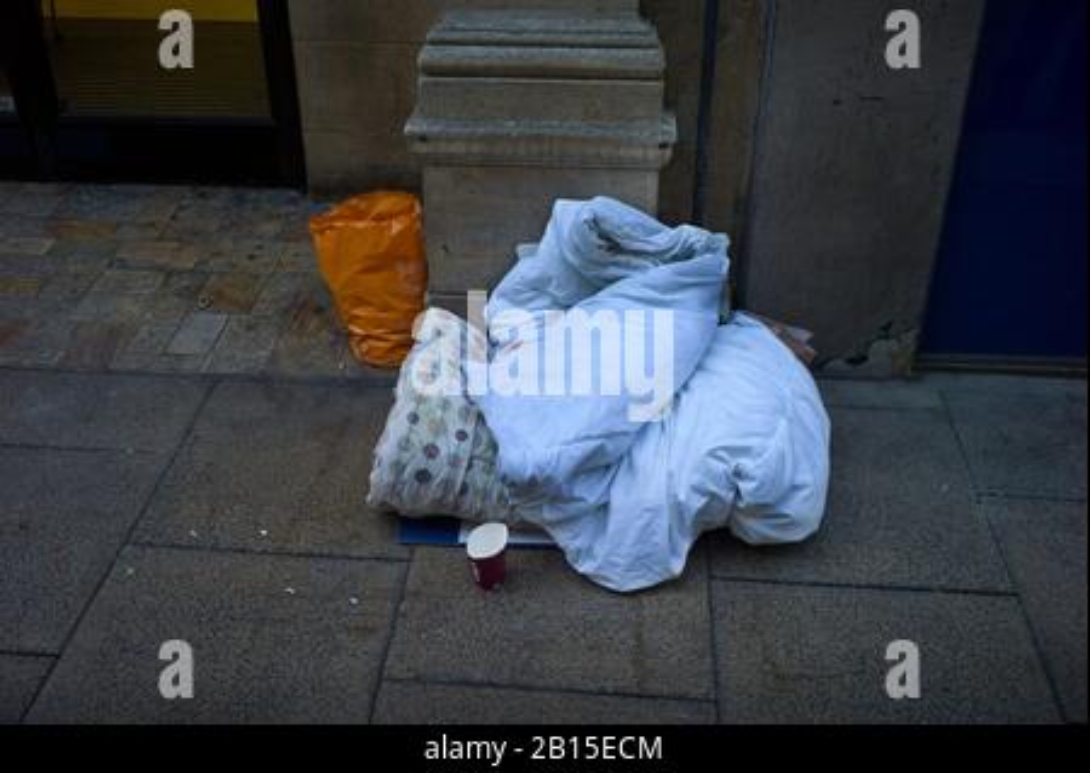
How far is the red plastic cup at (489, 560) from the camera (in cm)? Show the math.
Edge pixels: (488, 522), (484, 589)
Actual size ≈ 21.9 cm
Size in the image = √((488 − 484)² + (589 − 522)²) = 67 px
Focal length ≈ 1100 px
Depth = focal length × actual size / size in the image = 1100 × 21.9 / 67 = 359.6 cm
